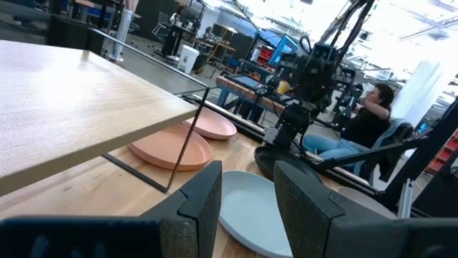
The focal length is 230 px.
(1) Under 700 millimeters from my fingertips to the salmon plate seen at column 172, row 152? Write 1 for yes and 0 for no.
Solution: 1
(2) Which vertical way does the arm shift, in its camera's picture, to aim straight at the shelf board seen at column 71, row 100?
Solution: Move the hand up.
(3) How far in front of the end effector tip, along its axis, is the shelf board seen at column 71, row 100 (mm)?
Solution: It's 89 millimeters.
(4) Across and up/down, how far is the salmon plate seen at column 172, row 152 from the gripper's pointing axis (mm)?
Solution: The gripper should go 133 millimeters to the left and 150 millimeters down.
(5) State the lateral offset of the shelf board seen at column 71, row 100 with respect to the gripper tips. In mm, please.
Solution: Best guess: 141 millimeters to the left.
